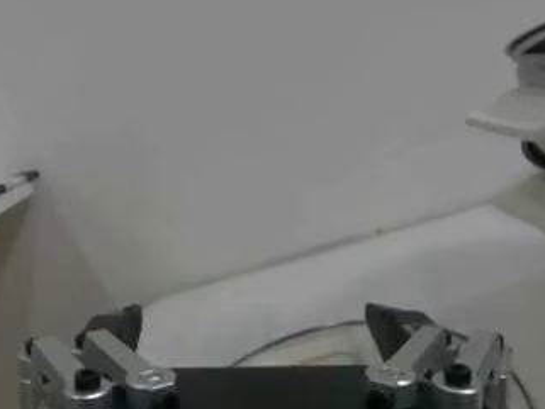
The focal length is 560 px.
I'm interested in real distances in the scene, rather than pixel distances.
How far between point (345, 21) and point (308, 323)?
1.154 feet

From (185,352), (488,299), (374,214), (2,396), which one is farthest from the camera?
(2,396)

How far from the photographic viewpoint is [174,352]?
1.958ft

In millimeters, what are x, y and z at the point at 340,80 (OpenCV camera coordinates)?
(81, -151, 682)

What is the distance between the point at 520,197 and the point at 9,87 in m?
0.610

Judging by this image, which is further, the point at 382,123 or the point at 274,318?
the point at 382,123

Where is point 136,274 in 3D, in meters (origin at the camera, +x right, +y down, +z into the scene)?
(-0.188, 0.096, 0.762)

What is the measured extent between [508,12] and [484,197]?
223mm

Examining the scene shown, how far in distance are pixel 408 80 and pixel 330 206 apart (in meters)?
0.182

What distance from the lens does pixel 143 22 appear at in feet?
2.179

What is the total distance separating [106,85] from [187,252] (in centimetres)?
24.3

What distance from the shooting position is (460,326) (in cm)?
49.3

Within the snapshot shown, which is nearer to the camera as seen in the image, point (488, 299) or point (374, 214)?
point (488, 299)

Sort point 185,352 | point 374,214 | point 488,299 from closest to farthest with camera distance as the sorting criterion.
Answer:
point 488,299 < point 185,352 < point 374,214

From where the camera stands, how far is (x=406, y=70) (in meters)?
0.678

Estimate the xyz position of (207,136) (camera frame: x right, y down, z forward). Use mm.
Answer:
(-83, -87, 705)

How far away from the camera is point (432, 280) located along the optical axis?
1.907 ft

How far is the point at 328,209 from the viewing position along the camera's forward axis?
732mm

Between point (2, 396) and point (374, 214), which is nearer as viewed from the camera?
point (374, 214)

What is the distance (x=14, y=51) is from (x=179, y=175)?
0.262m

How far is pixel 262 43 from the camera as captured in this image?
0.671 meters

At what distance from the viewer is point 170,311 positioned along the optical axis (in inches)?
27.65

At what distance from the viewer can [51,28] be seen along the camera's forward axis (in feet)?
2.191
